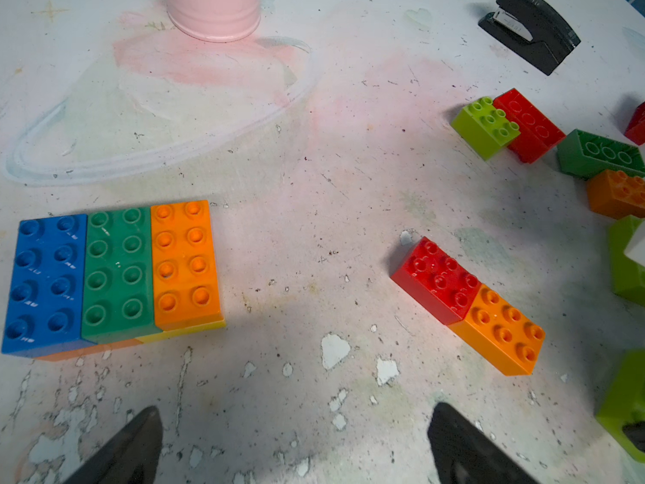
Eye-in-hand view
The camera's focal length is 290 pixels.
If the orange brick at (622, 196) were slid straight toward the blue brick at (43, 321), would it move right or left across the image?
Left
Is the statement 'the orange brick at (622, 196) is to the right of the gripper, as the camera sees it' false or true?
True
If the blue brick at (43, 321) slid into the block at (501, 334), which way would the block at (501, 334) get knocked from the camera's view, left or right?
Right
Suppose we store range-from-camera for the blue brick at (43, 321) and the orange brick at (622, 196). Which gets the minimum of the two ranges, the orange brick at (622, 196) or the blue brick at (43, 321)?
The blue brick
Sorting objects by depth in ascending order, with depth measured from the camera, which comes first, the orange brick at (622, 196) or the blue brick at (43, 321)?
The blue brick
